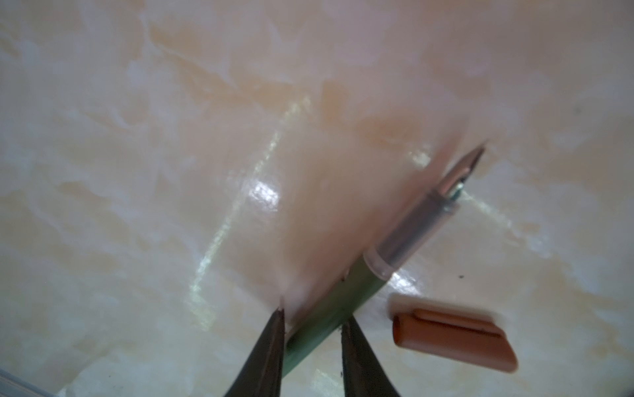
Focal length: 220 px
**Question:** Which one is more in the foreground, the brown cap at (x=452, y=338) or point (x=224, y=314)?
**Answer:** the brown cap at (x=452, y=338)

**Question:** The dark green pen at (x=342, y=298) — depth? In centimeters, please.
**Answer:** 8.6 centimeters

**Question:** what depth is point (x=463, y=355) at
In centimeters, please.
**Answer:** 8.1 centimeters

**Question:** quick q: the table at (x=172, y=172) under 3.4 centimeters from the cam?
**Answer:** no

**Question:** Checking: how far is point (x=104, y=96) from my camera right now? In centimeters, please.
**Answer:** 7.2 centimeters

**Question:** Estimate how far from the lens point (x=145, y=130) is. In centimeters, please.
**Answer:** 7.5 centimeters

